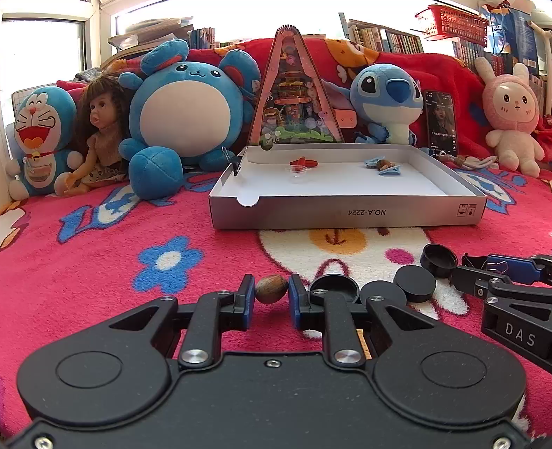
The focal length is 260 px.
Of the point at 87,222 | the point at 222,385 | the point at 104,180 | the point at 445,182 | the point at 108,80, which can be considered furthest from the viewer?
the point at 104,180

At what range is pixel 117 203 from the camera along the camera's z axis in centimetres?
31.4

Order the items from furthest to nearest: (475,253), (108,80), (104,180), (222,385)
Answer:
(104,180) → (108,80) → (475,253) → (222,385)

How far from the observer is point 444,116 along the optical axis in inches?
18.13

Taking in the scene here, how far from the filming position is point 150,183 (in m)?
0.306

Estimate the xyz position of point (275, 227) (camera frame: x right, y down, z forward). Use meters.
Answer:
(0.000, 0.003, 0.247)

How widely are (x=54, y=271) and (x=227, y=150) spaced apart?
345 mm

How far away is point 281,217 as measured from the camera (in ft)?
0.792

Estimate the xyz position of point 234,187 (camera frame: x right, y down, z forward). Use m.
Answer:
(-0.052, -0.047, 0.325)

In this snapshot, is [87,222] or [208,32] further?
[208,32]

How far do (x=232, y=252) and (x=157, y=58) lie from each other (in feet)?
1.136

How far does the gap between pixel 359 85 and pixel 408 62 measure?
0.694 feet

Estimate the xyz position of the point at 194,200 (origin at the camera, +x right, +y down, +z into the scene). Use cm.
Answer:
(-10.0, -3.0, 31.2)

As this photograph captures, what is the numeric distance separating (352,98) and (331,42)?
0.157m

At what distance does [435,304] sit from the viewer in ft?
0.506

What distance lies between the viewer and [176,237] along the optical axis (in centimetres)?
24.6

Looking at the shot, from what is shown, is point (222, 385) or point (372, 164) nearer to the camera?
point (222, 385)

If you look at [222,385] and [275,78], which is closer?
[222,385]

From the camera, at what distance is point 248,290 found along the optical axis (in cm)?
12.4

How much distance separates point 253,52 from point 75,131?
15.69 inches

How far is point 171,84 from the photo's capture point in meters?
0.342

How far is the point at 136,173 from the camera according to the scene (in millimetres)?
302

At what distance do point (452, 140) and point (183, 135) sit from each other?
1.792ft
